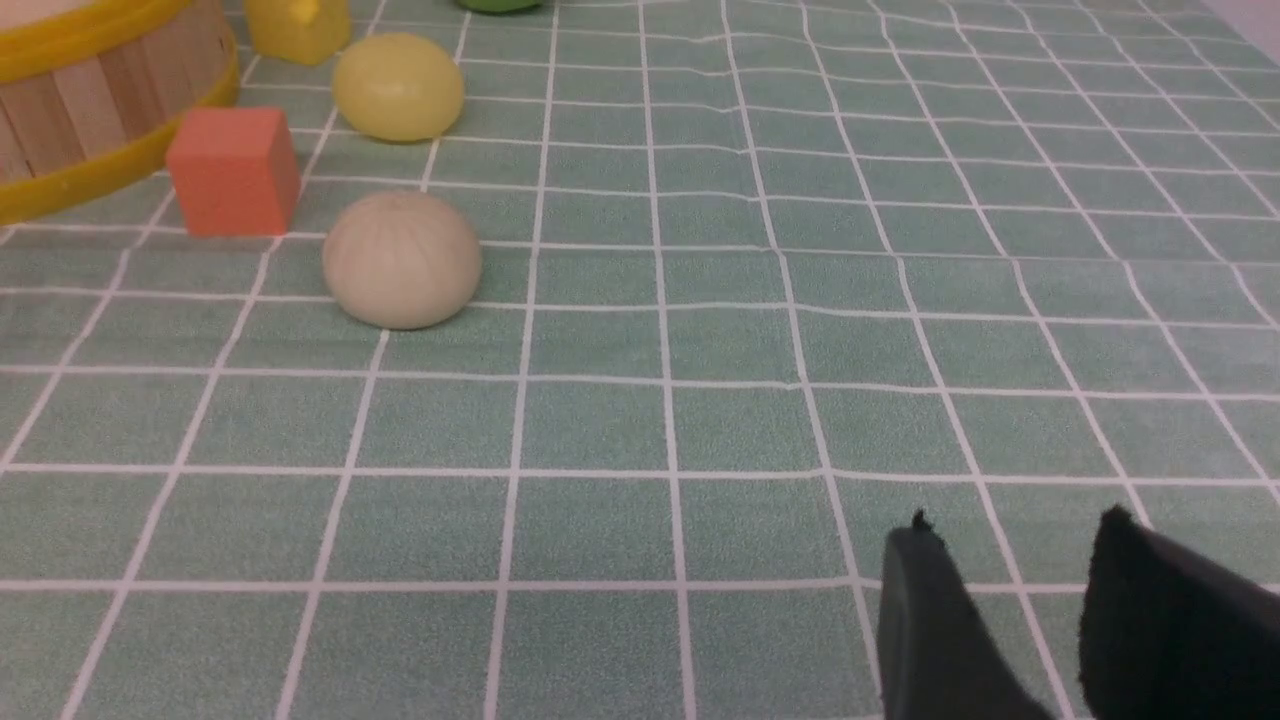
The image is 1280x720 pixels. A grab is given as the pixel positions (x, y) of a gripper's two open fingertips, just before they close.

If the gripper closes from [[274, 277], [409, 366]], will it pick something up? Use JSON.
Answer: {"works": false, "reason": "slips"}

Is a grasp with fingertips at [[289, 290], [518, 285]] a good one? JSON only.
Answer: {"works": true}

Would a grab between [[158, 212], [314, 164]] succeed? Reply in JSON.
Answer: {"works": true}

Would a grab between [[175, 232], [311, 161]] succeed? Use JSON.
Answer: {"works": true}

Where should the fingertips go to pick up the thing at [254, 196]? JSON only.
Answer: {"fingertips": [[169, 196], [321, 194]]}

